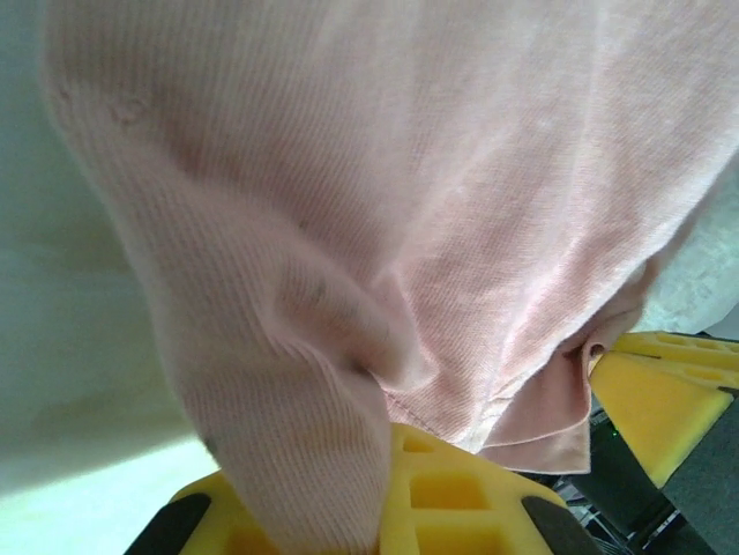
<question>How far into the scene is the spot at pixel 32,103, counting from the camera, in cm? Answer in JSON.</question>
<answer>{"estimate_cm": 4.5}</answer>
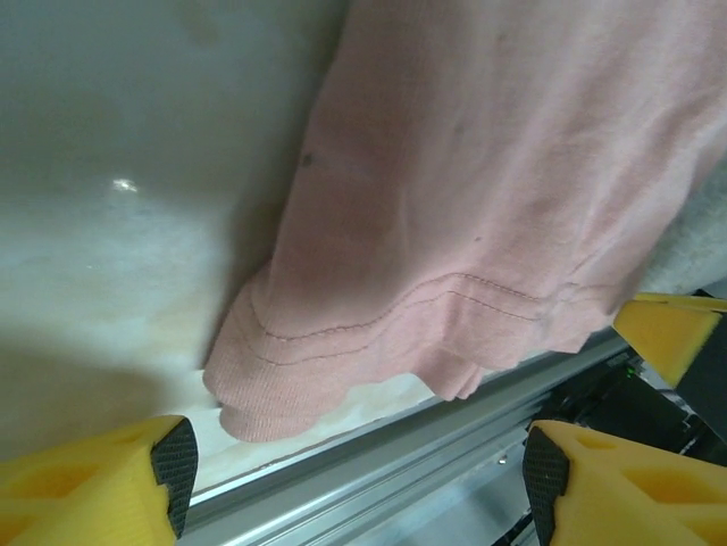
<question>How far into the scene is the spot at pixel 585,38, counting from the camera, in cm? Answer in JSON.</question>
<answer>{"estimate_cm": 8.5}</answer>
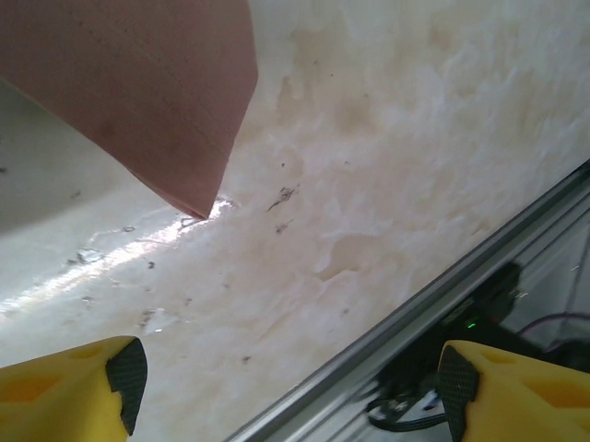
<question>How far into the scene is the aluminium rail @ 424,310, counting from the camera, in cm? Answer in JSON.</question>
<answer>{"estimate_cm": 29.8}</answer>
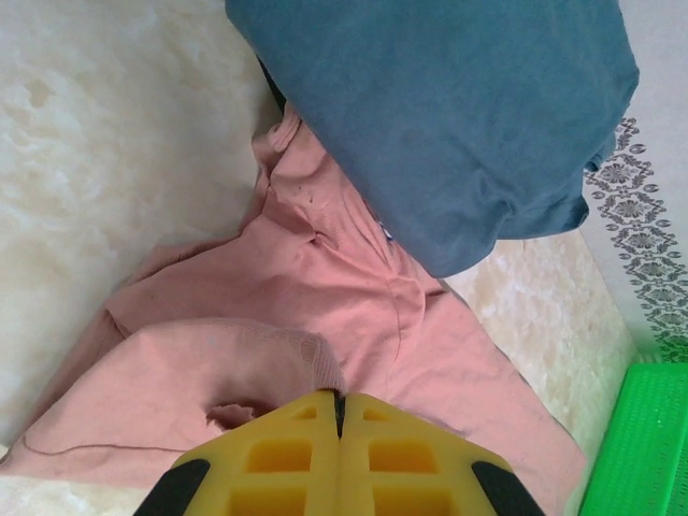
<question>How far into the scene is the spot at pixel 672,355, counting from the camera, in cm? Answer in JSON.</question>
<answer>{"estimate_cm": 70.1}</answer>
